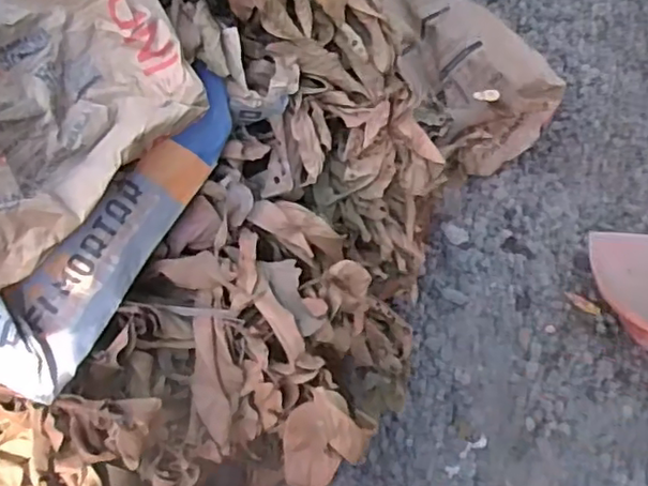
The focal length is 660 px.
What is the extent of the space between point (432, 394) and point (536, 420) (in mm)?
236

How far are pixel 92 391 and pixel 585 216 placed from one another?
1.317m

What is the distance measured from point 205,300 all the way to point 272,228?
0.433 ft

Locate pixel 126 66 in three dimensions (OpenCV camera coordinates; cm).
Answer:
(-23.0, -20.5, 73.0)

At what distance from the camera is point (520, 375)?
1553mm

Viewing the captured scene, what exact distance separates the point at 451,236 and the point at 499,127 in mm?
264

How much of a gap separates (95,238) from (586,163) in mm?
1378

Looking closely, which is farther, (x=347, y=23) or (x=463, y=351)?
(x=463, y=351)

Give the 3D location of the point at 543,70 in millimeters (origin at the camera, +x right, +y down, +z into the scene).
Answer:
(467, -379, 1451)

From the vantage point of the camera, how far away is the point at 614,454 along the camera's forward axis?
148.0 cm

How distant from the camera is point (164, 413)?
0.883m

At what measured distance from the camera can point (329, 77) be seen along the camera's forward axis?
0.947 meters

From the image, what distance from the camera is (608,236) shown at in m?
1.523

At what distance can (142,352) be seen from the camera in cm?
85.2

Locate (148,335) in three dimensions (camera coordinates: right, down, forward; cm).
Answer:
(-22.4, 11.4, 83.0)

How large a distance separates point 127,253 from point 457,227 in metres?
0.925

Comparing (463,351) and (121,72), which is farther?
(463,351)

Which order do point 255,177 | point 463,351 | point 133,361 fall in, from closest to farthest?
point 133,361
point 255,177
point 463,351

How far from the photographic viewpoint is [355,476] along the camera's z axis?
133.0 cm

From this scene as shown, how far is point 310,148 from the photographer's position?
92.6 cm

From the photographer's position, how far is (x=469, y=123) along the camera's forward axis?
120.6 cm

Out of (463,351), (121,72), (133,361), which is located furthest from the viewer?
(463,351)
